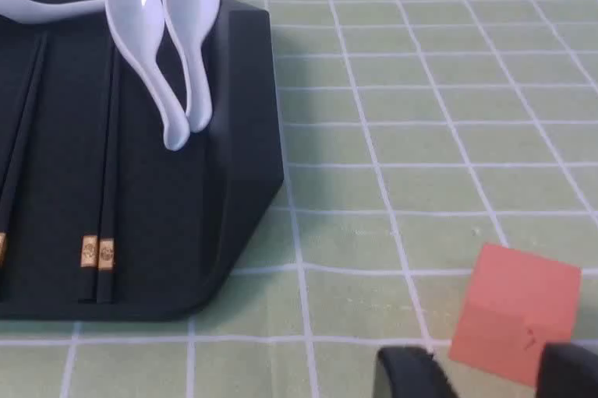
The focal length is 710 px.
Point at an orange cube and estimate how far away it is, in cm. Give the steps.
Position in the image: (515, 310)
Opposite edges: (498, 376), (537, 254)
Size in the image = √((537 - 498)² + (376 - 254)²) = 128 px
Real size ≈ 5.1 cm
Depth = focal length · real size / size in the image = 710 · 5.1 / 128 = 28.3 cm
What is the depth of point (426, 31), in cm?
49.2
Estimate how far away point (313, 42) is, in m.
0.48
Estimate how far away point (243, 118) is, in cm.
36.6
